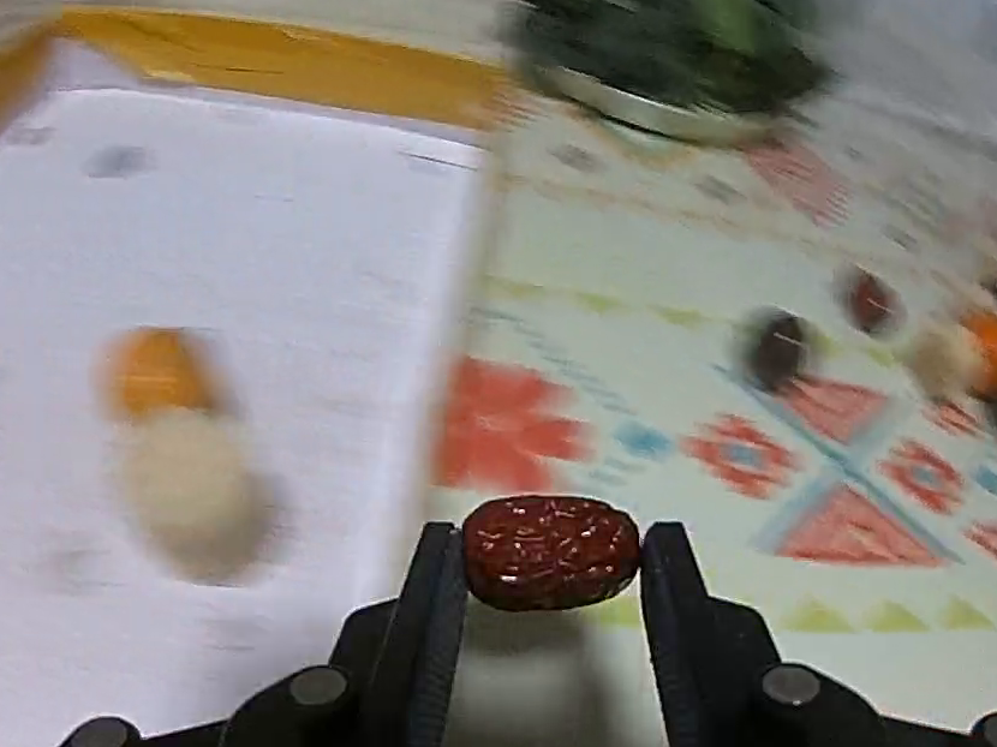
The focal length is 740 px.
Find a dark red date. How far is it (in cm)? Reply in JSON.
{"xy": [538, 549], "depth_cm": 11.7}
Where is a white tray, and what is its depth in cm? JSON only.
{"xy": [311, 240], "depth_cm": 25.3}
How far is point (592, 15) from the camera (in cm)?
37.3
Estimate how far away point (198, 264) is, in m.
0.233
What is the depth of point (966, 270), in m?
0.367
